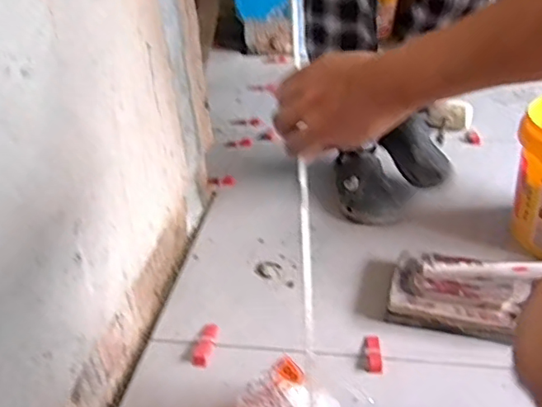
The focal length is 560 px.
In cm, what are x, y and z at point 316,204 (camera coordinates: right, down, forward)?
(9.7, 0.3, 119.7)

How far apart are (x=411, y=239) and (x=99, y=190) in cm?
62.3

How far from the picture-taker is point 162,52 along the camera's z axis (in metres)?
0.93

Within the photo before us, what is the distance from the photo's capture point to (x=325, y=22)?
108.1cm

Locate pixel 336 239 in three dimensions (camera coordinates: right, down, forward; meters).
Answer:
(0.131, 0.073, 1.108)

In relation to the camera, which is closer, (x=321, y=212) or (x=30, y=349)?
(x=30, y=349)

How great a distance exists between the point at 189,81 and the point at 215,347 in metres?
0.49

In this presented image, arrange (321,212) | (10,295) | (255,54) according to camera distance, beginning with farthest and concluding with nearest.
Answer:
(255,54), (321,212), (10,295)

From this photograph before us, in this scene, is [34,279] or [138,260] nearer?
[34,279]

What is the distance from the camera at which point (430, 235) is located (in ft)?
3.64

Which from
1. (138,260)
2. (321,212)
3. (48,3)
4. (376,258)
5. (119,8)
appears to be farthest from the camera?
(321,212)

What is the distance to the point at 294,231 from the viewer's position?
1.13 meters

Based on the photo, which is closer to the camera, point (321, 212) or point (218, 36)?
point (321, 212)

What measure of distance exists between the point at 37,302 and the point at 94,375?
0.21m

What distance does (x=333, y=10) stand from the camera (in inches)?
40.95

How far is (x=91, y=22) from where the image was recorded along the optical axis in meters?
0.70

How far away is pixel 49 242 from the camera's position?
2.020 feet

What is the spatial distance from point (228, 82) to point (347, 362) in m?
1.19

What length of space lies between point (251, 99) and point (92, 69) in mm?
1066

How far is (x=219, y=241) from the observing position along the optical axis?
114.1 cm

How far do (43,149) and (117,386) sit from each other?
1.311 feet

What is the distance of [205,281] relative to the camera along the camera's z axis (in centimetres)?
102.9

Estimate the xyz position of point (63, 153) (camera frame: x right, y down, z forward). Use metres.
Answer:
(-0.230, -0.054, 0.637)
